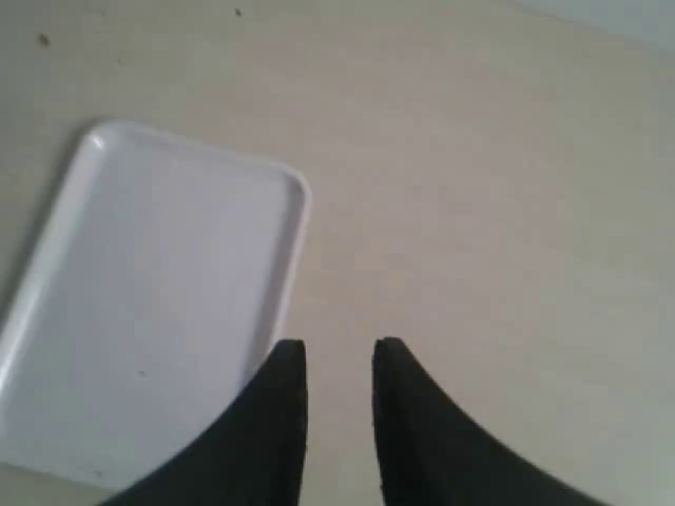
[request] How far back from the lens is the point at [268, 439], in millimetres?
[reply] 77
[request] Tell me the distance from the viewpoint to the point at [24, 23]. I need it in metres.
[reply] 0.476
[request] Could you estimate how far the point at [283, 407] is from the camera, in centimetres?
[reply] 8.6
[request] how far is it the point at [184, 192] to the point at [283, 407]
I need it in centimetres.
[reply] 37.6
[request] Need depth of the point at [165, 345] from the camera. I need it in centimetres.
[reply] 39.5
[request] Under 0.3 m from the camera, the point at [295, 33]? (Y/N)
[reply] N
